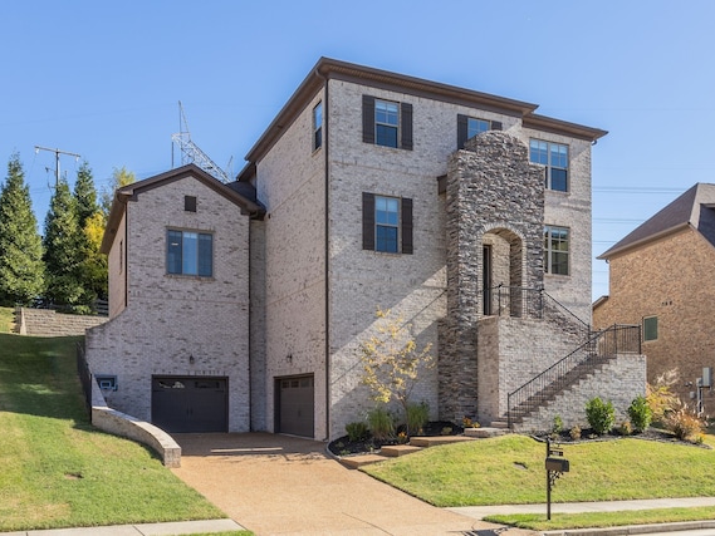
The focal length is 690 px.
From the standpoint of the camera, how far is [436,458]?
15466 mm

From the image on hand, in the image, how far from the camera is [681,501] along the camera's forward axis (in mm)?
13857

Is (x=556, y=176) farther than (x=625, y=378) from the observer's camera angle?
Yes

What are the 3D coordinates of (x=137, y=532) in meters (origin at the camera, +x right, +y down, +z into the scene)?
(-3.26, 3.93, 10.22)

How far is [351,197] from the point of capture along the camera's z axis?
20.3 meters

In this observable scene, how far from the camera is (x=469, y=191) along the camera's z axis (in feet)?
67.2

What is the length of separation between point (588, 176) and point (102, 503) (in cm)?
1961

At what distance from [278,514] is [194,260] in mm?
13727

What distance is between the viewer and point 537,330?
19.5 metres

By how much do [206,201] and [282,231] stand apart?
117 inches

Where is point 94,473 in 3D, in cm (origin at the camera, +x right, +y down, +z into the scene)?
(-491, 385, 1290)

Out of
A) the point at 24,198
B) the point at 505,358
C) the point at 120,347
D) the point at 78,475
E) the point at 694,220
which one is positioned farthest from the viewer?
the point at 24,198

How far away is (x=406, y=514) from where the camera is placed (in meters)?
12.0

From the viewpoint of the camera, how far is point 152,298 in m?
23.0

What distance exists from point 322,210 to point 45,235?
29518 mm

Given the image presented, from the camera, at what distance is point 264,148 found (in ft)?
86.1

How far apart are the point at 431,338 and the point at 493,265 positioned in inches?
128

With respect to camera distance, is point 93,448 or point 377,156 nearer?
point 93,448

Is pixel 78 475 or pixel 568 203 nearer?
pixel 78 475

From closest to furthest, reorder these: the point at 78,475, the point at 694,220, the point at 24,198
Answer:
the point at 78,475 < the point at 694,220 < the point at 24,198

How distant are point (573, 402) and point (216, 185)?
13979 millimetres

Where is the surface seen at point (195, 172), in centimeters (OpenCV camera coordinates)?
(-569, -335, 2421)

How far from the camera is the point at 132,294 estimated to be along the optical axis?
2278 cm
